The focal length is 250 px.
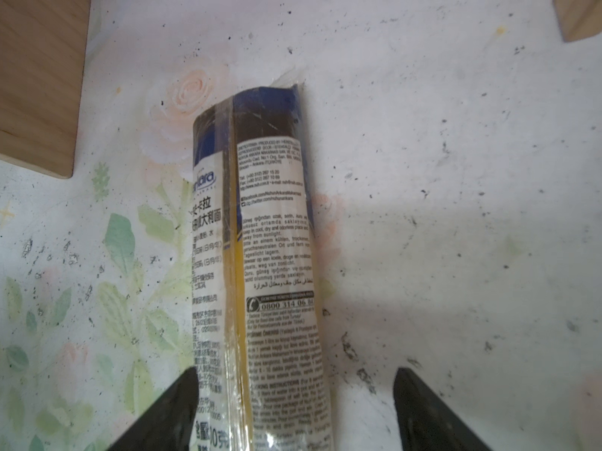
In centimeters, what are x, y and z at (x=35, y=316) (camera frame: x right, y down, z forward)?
(-24.3, 7.8, 22.2)

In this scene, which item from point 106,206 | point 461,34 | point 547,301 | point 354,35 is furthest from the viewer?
point 106,206

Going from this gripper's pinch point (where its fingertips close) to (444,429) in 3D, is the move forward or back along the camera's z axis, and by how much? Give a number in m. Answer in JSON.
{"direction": "back", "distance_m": 0.030}

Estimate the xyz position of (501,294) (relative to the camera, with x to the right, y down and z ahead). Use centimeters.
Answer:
(9.8, 3.2, 12.4)

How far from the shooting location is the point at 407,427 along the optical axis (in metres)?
0.079

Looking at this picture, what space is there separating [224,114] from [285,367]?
0.465ft

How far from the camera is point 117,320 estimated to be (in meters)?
0.192

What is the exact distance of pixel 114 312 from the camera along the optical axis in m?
0.194

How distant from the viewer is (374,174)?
154 mm

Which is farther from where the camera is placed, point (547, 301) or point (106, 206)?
point (106, 206)

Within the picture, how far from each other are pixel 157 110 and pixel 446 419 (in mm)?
266

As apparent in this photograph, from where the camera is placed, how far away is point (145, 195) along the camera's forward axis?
207mm

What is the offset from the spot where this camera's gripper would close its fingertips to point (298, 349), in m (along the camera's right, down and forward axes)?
(0.001, 0.001, 0.028)

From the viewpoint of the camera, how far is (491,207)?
5.20 inches

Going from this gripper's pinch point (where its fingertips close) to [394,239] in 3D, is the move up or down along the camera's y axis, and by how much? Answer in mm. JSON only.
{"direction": "up", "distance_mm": 47}

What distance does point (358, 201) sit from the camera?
154 millimetres

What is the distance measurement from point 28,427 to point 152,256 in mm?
180

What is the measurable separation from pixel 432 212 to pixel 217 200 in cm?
12.1

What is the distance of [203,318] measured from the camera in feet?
0.460

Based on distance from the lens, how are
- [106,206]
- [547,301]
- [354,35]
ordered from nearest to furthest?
[547,301], [354,35], [106,206]

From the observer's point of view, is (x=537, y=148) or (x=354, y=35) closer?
(x=537, y=148)

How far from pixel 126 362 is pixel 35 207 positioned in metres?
0.189

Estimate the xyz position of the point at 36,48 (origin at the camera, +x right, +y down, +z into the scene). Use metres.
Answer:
(-0.235, -0.147, 0.229)

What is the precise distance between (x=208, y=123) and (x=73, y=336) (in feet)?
0.657

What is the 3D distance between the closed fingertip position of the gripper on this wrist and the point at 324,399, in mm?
38

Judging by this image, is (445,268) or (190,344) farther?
(190,344)

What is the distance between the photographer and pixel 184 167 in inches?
7.87
